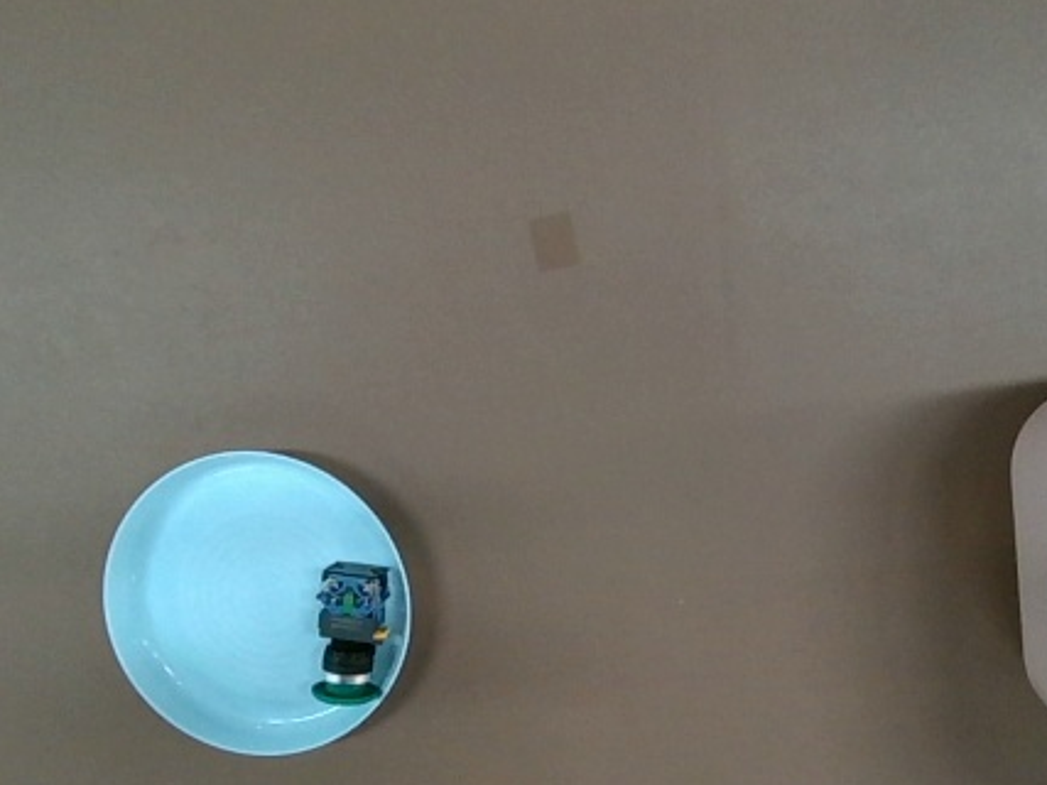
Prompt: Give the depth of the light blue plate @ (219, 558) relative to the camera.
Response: ~57.1 centimetres

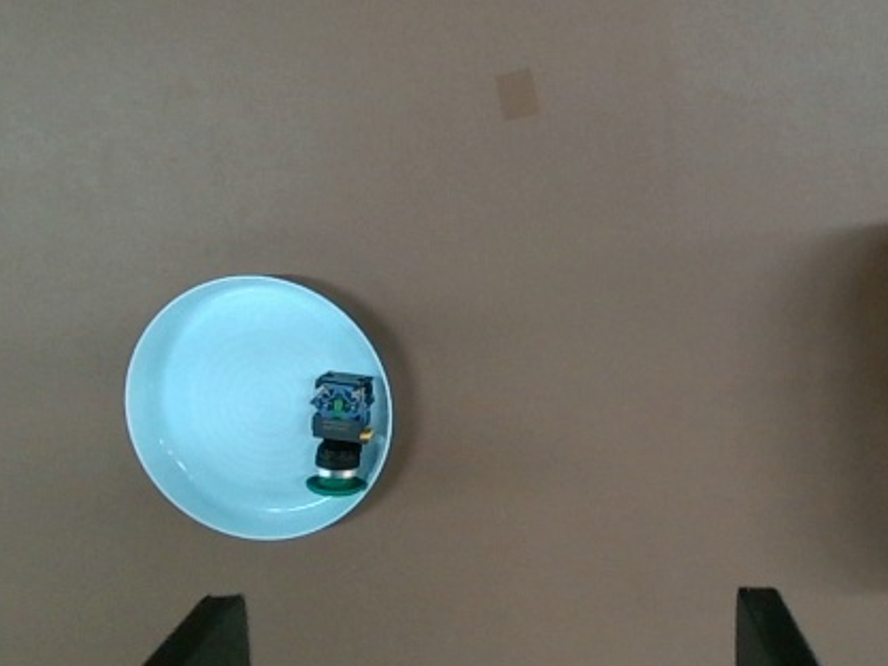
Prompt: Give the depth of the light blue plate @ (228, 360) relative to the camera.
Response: ~57.0 centimetres

